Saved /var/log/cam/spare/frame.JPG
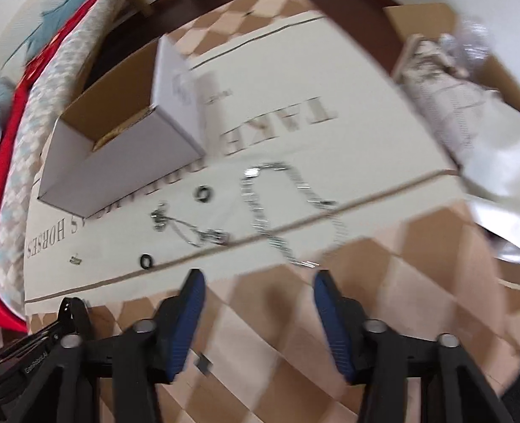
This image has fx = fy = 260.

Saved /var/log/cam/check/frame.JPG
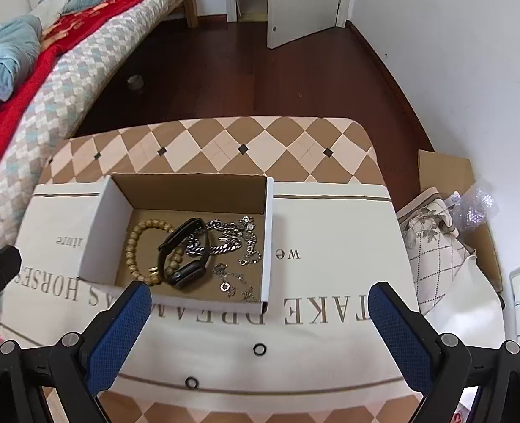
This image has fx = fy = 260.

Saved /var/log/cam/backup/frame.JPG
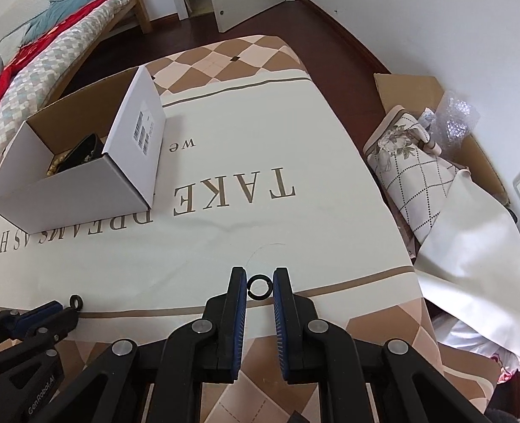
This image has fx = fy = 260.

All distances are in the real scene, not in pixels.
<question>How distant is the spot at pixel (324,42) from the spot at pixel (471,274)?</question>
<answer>128.9 cm.</answer>
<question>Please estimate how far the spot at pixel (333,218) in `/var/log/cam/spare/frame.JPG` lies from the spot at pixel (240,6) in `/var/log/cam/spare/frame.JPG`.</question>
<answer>34.5 cm.</answer>
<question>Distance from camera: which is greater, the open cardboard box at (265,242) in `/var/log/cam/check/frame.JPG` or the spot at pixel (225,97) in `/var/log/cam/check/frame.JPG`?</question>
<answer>The spot at pixel (225,97) in `/var/log/cam/check/frame.JPG`.</answer>
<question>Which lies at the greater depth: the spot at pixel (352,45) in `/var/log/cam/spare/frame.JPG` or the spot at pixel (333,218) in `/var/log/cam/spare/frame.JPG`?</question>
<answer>The spot at pixel (352,45) in `/var/log/cam/spare/frame.JPG`.</answer>
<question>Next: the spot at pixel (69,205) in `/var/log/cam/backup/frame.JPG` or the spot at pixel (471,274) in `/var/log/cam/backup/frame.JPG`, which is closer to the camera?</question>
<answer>The spot at pixel (69,205) in `/var/log/cam/backup/frame.JPG`.</answer>
